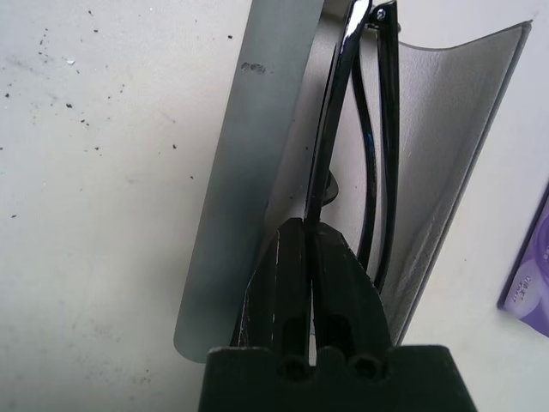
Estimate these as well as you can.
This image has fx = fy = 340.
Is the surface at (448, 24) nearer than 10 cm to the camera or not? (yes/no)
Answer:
No
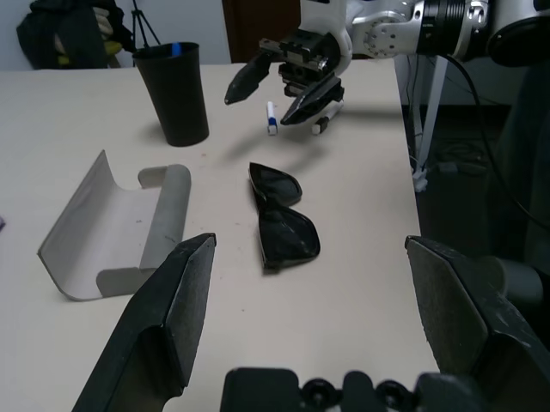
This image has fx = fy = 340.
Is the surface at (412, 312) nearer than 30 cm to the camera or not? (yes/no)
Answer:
Yes
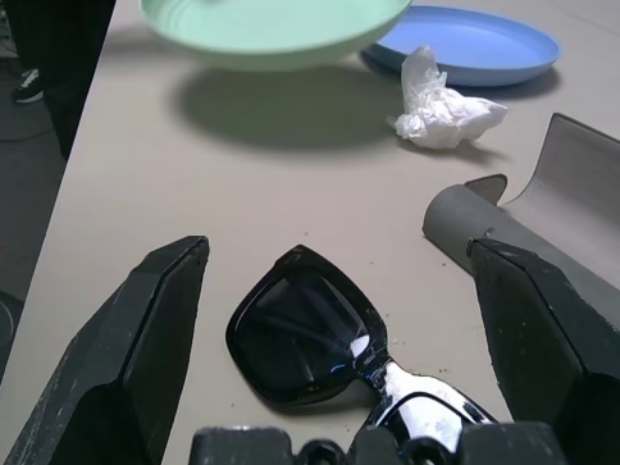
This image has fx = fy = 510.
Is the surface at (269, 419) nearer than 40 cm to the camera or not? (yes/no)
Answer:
Yes
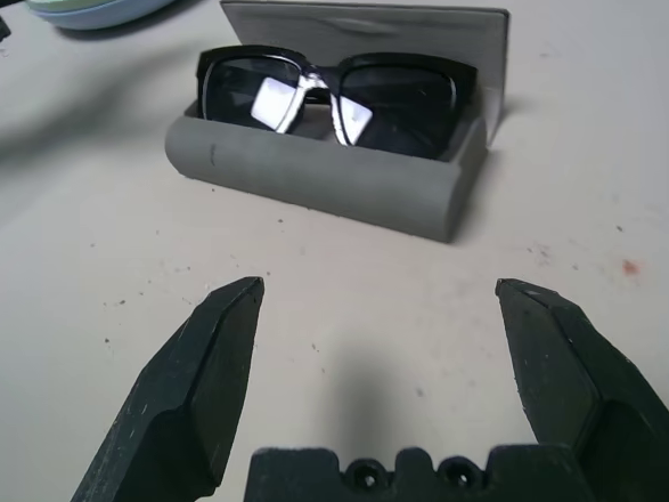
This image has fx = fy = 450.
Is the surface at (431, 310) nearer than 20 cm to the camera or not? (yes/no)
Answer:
Yes
